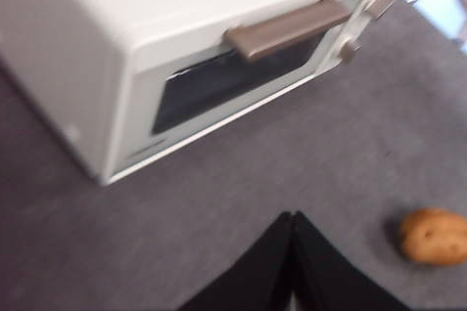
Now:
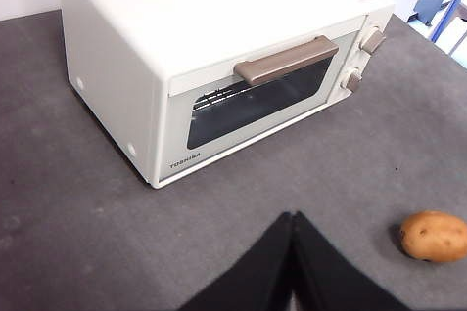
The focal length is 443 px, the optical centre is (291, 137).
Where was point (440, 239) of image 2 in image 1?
[446, 243]
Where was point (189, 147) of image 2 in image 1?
[154, 132]
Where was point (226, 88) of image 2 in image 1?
[207, 60]
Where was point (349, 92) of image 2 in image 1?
[338, 61]
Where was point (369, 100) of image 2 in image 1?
[355, 70]
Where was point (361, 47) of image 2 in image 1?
[364, 10]
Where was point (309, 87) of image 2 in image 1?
[301, 56]
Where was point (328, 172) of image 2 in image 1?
[315, 158]
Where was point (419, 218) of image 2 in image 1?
[423, 218]
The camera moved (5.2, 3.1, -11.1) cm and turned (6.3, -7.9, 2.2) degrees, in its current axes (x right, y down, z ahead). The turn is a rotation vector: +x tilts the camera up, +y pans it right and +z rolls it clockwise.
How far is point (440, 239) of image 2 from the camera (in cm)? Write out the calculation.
In image 1: (446, 243)
Lens distortion: small
With the camera's turn undone = (446, 243) rotated by (-6.3, 7.9, -2.2) degrees = (531, 297)
Disparity in x = 531 - 440 = 91 px
Pixels from centre = 531 - 291 = 240 px
Depth = (focal length * move right - pixels from centre * move ahead) / disparity = (443 * 5.2 - 240 * (-11.1)) / 91 = (2303.6 - (-2664)) / 91 = 4967.6 / 91 = 54.6 cm
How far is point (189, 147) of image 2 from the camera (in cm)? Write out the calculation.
In image 1: (154, 132)
Lens distortion: small
With the camera's turn undone = (154, 132) rotated by (-6.3, 7.9, -2.2) degrees = (219, 184)
Disparity in y = 184 - 147 = 37 px
Pixels from centre = 184 - 137 = 47 px
Depth = (focal length * move down - pixels from centre * move ahead) / disparity = (443 * 3.1 - 47 * (-11.1)) / 37 = (1373.3 - (-521.7)) / 37 = 1895 / 37 = 51.2 cm
